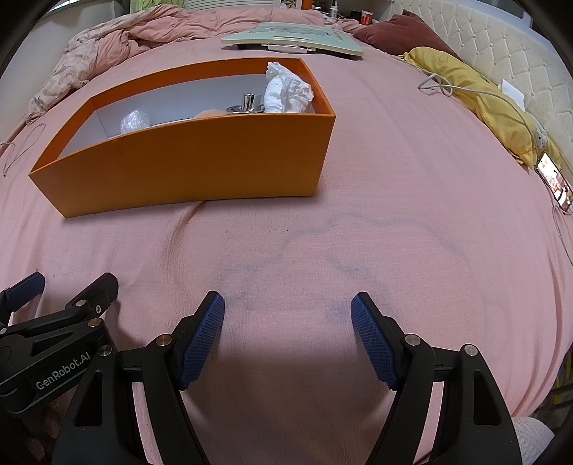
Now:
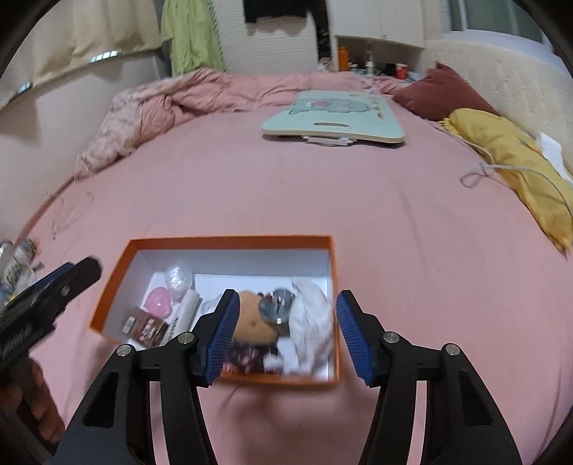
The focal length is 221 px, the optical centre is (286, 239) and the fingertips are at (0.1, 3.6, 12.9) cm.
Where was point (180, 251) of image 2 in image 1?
[137, 97]
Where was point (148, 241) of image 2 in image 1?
[106, 94]
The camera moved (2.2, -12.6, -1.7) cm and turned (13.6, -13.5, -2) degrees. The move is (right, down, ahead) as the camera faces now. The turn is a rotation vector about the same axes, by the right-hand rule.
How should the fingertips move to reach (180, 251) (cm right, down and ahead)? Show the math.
Match in image 1: (137, 97)
Lens distortion: too large to triangulate
Depth by eye ≈ 24.0 cm
Right of the camera ≈ -12.5 cm
Down from the camera ≈ 1.5 cm
Offset = (right, down, depth) − fingertips = (-12.5, 1.5, 24.0) − (0.1, 3.6, 12.9) = (-12.6, -2.1, 11.1) cm
If I closed now, would that point be between the fingertips? no
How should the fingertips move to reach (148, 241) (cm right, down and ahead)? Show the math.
Match in image 1: (106, 94)
Lens distortion: too large to triangulate
Depth by eye ≈ 23.1 cm
Right of the camera ≈ -16.8 cm
Down from the camera ≈ 0.3 cm
Offset = (right, down, depth) − fingertips = (-16.8, 0.3, 23.1) − (0.1, 3.6, 12.9) = (-16.9, -3.3, 10.2) cm
If I closed now, would that point be between the fingertips? no
